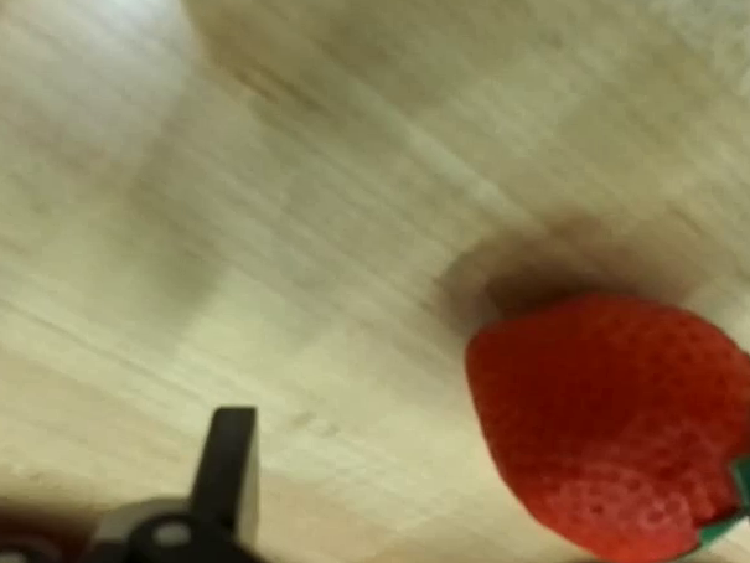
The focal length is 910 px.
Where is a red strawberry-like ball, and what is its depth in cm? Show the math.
Position in the image: (619, 432)
Opposite edges: (582, 292), (676, 559)
Size in pixels = √((676 - 582)² + (559 - 292)²) = 283 px
Physical size ≈ 4.5 cm
Distance from the camera = focal length × physical size / size in pixels = 910 × 4.5 / 283 = 14.5 cm
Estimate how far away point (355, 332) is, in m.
0.173
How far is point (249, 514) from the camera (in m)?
0.136
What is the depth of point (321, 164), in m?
0.141
